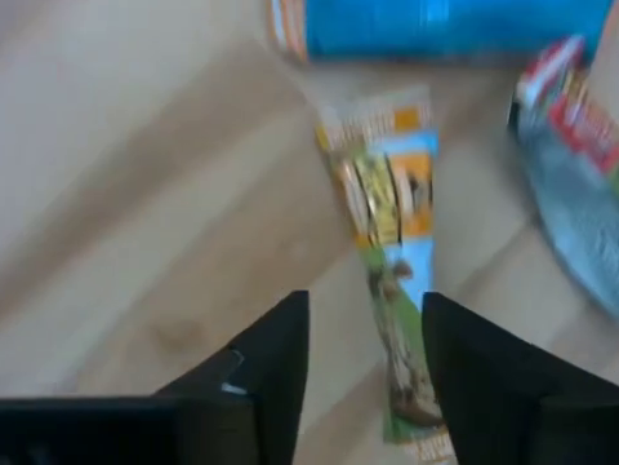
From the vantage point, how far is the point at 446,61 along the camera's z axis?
0.16 metres

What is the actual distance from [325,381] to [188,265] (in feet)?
0.24

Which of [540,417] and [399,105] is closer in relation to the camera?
[540,417]

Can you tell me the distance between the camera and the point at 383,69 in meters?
0.16

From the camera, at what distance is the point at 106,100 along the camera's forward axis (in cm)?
15.3

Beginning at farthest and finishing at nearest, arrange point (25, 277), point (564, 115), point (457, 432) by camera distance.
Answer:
1. point (25, 277)
2. point (564, 115)
3. point (457, 432)

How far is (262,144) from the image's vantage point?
0.519 feet

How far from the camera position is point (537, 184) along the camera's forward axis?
6.08 inches

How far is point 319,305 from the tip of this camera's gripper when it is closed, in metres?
0.06

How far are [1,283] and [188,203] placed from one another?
0.244 feet

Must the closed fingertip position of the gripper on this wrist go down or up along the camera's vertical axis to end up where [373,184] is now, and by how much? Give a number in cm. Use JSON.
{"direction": "up", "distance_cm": 3.8}

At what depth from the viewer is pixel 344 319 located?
0.550ft

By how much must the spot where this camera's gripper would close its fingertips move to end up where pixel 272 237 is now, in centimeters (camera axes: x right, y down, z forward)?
(-2.9, -1.8, 5.3)

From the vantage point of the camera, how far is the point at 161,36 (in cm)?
15.2

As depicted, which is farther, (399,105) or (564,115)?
(399,105)

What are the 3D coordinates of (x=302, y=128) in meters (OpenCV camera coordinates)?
(-0.002, -0.039, 0.158)

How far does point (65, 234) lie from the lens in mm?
157

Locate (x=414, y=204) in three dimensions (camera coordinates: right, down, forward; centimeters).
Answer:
(3.8, -1.0, 15.0)

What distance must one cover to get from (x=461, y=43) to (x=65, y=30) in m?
0.14

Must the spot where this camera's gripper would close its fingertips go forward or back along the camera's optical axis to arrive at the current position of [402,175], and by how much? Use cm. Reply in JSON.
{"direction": "forward", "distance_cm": 4.0}

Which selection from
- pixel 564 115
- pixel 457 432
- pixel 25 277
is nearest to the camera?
pixel 457 432

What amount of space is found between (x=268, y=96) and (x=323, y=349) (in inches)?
3.96

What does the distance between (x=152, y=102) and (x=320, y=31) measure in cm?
6.5

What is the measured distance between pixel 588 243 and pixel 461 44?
0.298ft

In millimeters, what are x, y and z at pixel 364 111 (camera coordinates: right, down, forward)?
(21, -46, 158)

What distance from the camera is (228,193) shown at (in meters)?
0.16

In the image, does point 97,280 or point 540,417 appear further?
point 97,280
